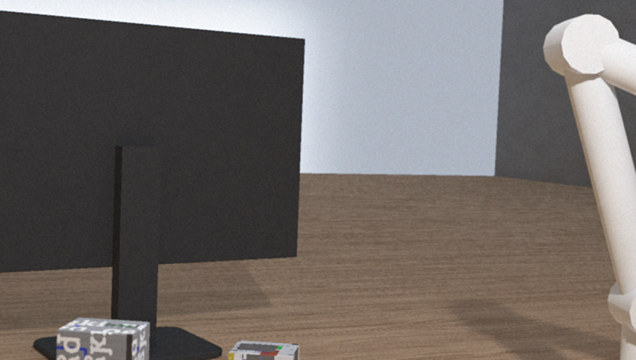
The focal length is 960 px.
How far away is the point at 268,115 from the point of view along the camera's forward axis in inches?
54.87

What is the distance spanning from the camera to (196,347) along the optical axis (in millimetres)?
1302

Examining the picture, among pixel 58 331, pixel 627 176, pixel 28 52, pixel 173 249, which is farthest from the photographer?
pixel 173 249

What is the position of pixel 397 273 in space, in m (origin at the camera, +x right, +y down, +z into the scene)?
(0.172, 0.202, 2.076)

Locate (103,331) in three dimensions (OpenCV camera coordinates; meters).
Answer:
(-0.130, 0.092, 0.583)

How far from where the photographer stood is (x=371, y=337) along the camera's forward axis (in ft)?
4.749

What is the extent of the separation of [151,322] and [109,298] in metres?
0.410

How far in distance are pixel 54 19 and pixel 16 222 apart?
0.852 feet

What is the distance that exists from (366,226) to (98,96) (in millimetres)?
1803

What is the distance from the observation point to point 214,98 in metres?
1.344

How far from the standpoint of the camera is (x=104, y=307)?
1595 millimetres

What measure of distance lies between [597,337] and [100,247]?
781 mm

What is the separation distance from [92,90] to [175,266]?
853 mm

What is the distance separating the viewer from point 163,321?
4.936 ft

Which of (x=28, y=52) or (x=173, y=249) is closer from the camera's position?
(x=28, y=52)

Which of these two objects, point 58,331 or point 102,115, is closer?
point 58,331

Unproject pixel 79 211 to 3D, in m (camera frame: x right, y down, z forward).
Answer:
(-0.310, 0.041, 1.251)

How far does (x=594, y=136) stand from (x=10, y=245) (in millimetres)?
723

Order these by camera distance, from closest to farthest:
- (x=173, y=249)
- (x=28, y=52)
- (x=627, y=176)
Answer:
1. (x=627, y=176)
2. (x=28, y=52)
3. (x=173, y=249)

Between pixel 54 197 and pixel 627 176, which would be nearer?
pixel 627 176

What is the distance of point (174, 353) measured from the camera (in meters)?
1.265

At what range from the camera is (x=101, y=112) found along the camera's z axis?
4.124 ft

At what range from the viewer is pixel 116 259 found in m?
1.266
